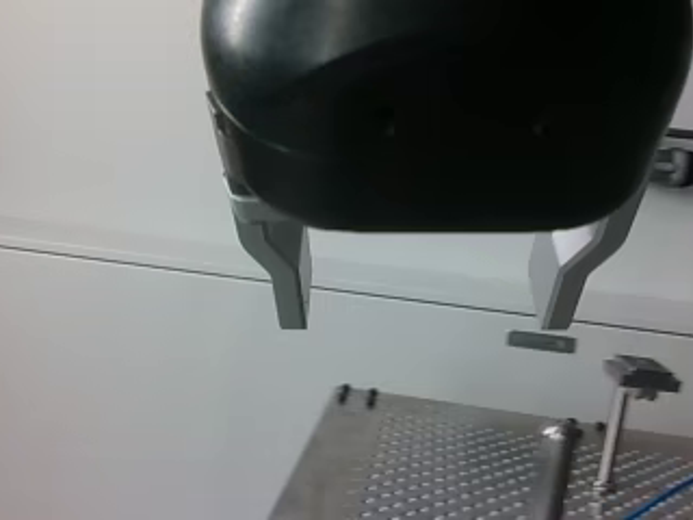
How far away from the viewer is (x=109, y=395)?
1267 mm

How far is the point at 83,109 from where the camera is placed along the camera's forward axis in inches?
55.46

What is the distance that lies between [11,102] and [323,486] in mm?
1278

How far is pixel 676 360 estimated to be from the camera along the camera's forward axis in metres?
1.090

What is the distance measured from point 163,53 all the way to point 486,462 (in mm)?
1104

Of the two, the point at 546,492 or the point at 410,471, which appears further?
the point at 410,471

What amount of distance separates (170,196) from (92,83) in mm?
279

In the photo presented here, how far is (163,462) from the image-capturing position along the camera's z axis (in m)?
1.275

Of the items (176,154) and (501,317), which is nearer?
(501,317)

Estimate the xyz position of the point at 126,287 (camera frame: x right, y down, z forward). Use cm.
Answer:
(-40.1, 5.0, 122.2)

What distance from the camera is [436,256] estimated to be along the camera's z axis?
1284mm

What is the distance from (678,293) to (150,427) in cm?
108.2

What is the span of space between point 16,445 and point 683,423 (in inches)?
48.97

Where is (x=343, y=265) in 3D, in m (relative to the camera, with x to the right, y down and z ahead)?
(-0.006, 0.011, 1.278)

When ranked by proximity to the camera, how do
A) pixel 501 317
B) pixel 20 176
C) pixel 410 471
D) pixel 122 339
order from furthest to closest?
pixel 20 176
pixel 122 339
pixel 501 317
pixel 410 471

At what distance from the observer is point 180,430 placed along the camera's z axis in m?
1.256

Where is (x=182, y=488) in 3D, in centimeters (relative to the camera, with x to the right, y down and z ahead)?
(-31.6, 44.2, 127.9)

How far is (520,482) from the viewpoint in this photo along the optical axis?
526 mm

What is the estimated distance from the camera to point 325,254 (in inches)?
52.62

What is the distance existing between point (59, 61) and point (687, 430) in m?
1.397

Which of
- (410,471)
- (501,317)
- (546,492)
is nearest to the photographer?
(546,492)

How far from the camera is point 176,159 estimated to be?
1374 millimetres
